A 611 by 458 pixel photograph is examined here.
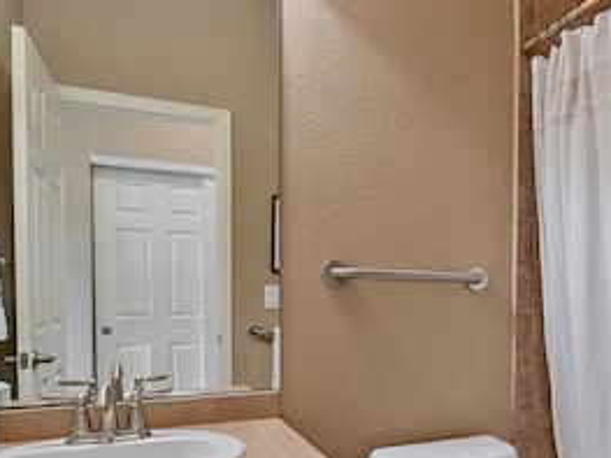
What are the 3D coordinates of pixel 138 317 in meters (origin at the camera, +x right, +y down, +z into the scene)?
(-0.37, 0.23, 1.45)

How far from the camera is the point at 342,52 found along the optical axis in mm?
1617

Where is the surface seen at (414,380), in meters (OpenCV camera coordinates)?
(0.33, 0.45, 1.57)

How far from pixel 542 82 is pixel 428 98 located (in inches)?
15.4

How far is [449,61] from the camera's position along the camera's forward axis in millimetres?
1714

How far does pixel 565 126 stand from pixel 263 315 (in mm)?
1042

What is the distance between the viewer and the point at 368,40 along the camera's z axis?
5.40ft

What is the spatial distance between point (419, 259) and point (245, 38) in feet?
2.39

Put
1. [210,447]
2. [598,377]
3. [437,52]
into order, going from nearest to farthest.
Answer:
[210,447] → [598,377] → [437,52]

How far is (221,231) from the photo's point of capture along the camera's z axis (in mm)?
1503

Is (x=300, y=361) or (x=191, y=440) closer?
(x=191, y=440)

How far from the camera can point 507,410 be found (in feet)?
5.38

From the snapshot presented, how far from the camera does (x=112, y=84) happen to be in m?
1.49

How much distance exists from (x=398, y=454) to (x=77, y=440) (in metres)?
0.74

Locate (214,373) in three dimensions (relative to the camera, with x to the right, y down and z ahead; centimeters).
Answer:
(-21, 37, 145)

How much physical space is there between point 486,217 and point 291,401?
81 cm

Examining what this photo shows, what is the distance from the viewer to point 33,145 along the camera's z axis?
1444mm

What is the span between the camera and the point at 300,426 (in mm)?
1471

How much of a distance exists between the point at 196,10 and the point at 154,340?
0.81 m

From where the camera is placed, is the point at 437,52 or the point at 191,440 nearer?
the point at 191,440

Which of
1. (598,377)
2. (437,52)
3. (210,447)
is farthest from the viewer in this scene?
(437,52)

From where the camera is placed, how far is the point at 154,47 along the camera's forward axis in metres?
1.52
